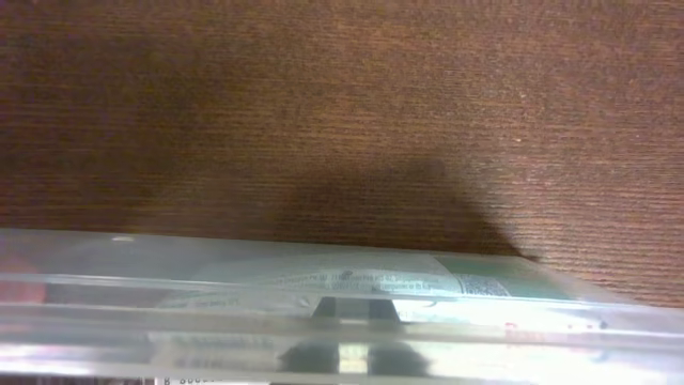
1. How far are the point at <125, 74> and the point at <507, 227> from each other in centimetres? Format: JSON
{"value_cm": 16.8}
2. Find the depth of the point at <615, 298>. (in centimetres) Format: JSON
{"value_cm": 14.7}
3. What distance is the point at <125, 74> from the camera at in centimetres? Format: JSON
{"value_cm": 13.7}
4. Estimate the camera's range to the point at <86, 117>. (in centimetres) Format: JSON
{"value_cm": 13.7}
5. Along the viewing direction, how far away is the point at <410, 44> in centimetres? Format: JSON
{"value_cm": 14.0}
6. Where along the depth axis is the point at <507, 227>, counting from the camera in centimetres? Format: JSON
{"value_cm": 14.5}
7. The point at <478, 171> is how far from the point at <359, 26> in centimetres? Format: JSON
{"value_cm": 7.7}
